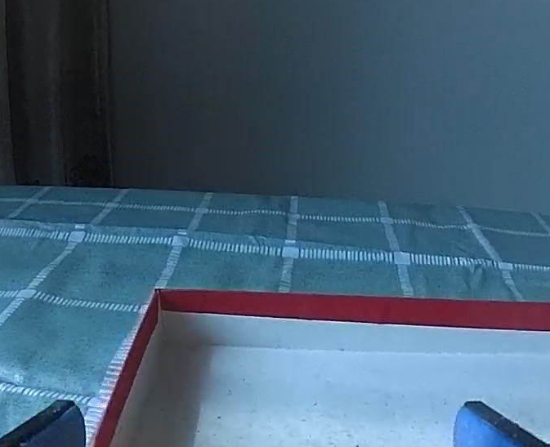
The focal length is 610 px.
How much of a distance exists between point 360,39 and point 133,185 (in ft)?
1.945

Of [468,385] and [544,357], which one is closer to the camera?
[468,385]

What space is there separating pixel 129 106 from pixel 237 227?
82.9 centimetres

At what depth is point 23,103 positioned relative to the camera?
107.6 centimetres

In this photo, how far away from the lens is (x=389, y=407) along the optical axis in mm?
300

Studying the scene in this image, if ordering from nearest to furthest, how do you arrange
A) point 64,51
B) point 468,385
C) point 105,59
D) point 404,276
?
point 468,385, point 404,276, point 64,51, point 105,59

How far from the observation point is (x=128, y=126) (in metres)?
1.298

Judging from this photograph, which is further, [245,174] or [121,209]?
[245,174]

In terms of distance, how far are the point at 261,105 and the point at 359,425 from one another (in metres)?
0.982

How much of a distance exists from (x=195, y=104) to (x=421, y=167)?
1.559 feet

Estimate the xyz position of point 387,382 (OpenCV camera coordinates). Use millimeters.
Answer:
(62, 86, 321)

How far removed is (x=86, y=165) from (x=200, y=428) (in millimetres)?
1112

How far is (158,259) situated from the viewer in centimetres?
46.3

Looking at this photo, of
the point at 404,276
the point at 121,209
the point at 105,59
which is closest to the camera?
the point at 404,276

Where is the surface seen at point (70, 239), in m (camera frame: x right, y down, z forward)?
(-0.170, 0.012, 0.489)

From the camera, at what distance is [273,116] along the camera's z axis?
120.7 centimetres

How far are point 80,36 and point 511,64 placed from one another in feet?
2.820

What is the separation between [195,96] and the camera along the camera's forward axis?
1.236 metres

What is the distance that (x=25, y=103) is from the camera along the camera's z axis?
1.080 m

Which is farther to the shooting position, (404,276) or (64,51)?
(64,51)

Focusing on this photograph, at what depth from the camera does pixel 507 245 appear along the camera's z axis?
536mm

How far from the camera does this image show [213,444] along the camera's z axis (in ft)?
0.883

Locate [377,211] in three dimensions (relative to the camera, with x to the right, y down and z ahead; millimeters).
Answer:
(102, -13, 602)
